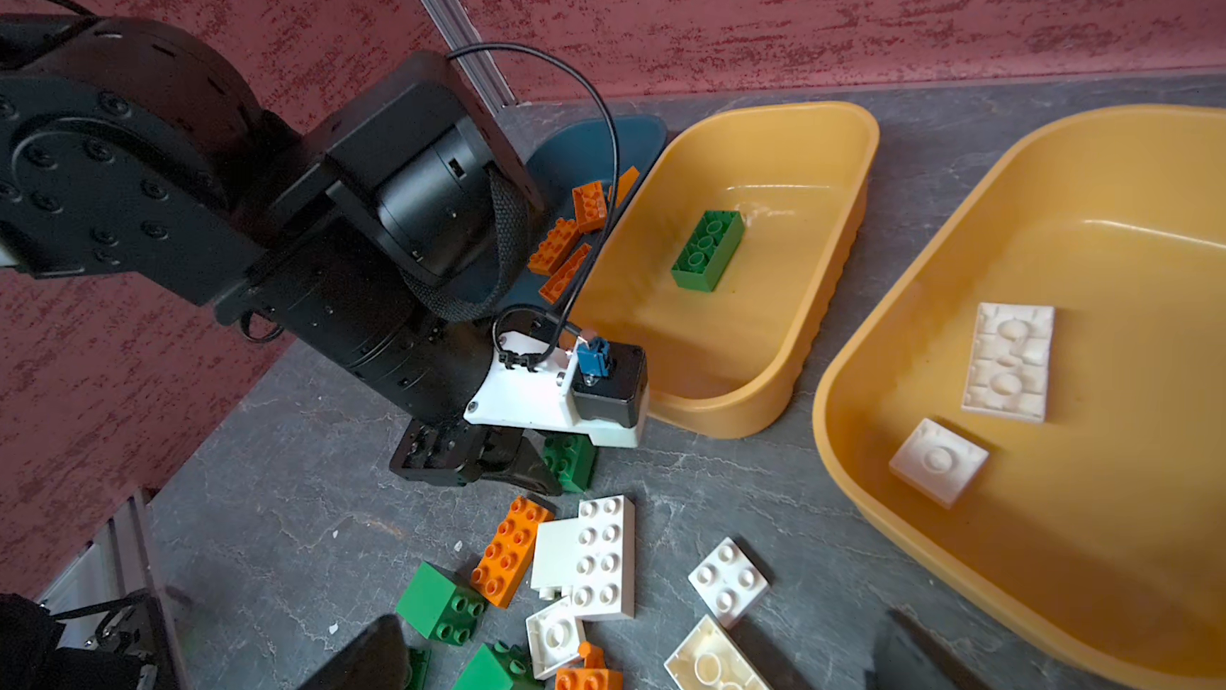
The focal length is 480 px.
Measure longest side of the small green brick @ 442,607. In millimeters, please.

50 millimeters

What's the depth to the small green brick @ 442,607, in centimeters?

29.7 centimeters

